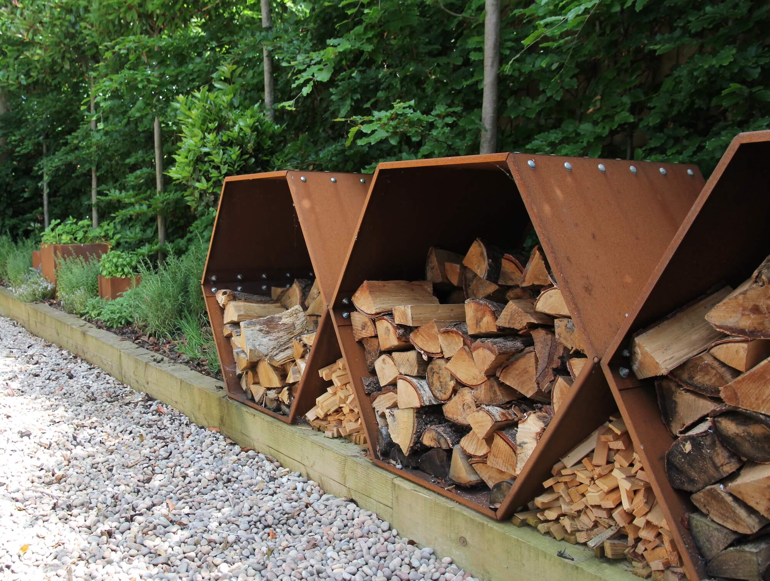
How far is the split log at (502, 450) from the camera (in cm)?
216.0
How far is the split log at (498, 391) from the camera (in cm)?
223.2
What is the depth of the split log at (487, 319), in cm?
227.3
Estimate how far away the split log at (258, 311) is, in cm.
363.3
